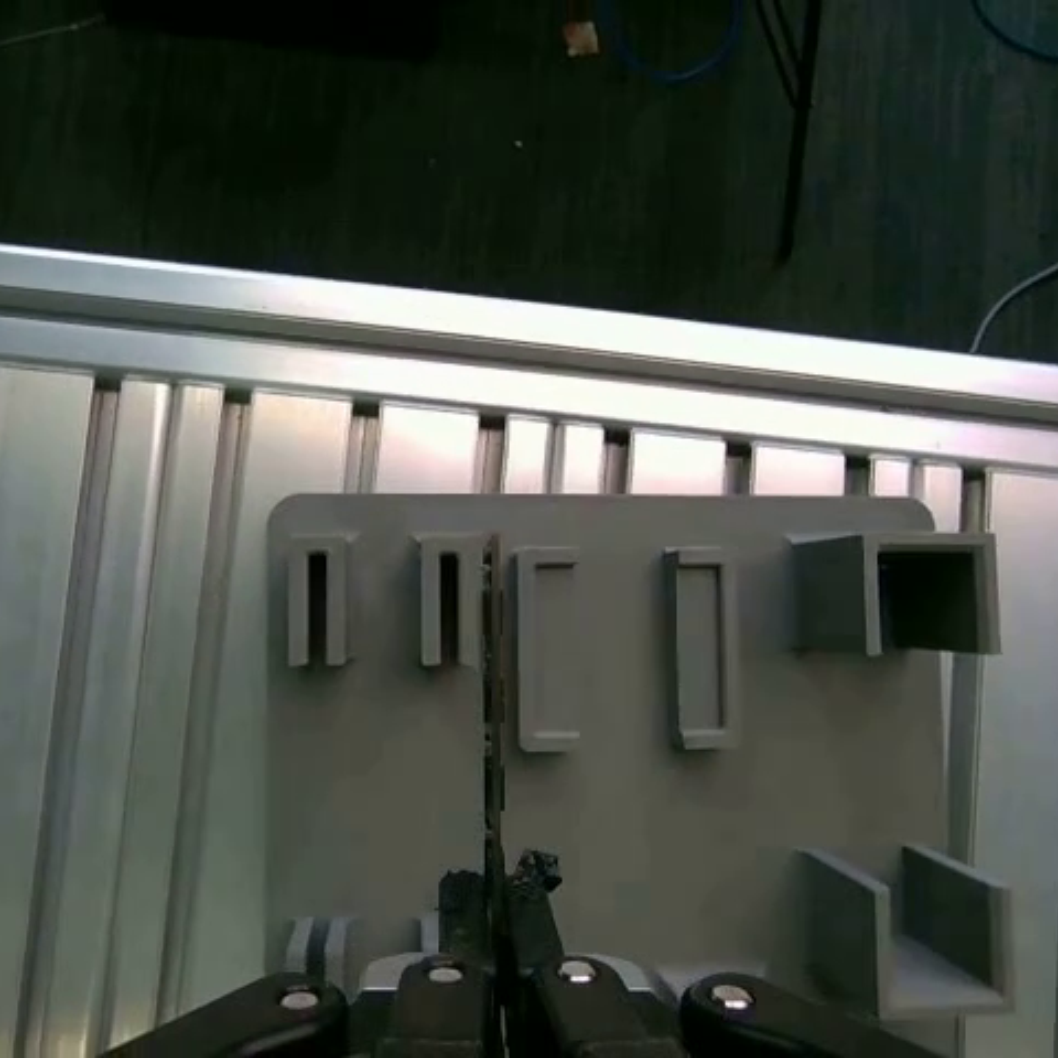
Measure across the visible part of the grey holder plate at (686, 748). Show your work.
Physical size ≈ 20.6 cm
Edge pixels: (270, 756), (942, 756)
Size in pixels = 942 − 270 = 672 px
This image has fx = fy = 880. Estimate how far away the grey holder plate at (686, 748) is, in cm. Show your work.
Distance = focal length × physical size / size in pixels = 880 × 20.6 / 672 = 27.0 cm
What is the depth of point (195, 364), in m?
0.267
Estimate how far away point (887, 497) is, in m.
0.275
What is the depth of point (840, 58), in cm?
119.5
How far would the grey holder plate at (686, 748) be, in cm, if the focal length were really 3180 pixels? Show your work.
Distance = focal length × physical size / size in pixels = 3180 × 20.6 / 672 = 97.5 cm
